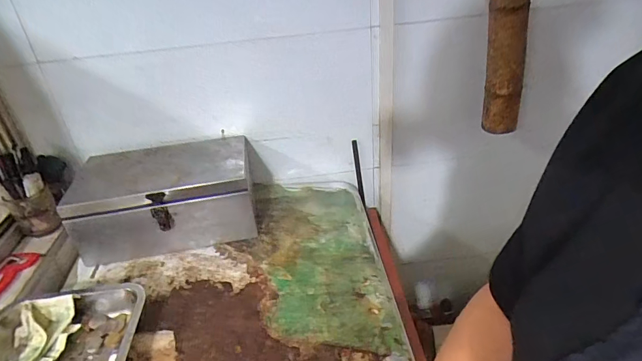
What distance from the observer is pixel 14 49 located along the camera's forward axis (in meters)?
0.72

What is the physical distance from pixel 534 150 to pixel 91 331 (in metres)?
0.92

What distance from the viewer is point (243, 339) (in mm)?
575

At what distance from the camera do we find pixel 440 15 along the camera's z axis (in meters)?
0.73

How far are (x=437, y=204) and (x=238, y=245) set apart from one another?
1.692 ft

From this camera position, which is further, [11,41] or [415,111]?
[415,111]

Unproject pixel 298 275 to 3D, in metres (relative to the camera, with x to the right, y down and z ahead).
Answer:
(-0.037, 0.155, 0.672)

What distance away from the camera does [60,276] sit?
28.45 inches

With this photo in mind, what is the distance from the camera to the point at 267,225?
79.0 centimetres

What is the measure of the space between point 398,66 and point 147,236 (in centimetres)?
56.0

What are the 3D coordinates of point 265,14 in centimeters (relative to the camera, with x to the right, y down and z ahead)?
(-7.7, -22.9, 56.9)

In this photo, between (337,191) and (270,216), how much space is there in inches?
5.94

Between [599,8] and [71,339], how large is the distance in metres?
1.04

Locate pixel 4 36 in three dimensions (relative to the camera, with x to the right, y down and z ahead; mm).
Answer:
(-534, -244, 700)

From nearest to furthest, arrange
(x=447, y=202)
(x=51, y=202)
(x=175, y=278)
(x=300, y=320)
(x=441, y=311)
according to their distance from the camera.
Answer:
1. (x=300, y=320)
2. (x=175, y=278)
3. (x=51, y=202)
4. (x=447, y=202)
5. (x=441, y=311)

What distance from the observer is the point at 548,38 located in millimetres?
758

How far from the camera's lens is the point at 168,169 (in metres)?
0.73

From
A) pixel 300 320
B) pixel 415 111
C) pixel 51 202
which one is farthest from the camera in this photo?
pixel 415 111

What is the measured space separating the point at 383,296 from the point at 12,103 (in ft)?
2.43

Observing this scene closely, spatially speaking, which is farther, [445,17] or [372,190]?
[372,190]

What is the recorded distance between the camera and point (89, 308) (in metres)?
0.61

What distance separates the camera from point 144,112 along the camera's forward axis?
2.682 ft

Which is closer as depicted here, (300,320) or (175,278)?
(300,320)
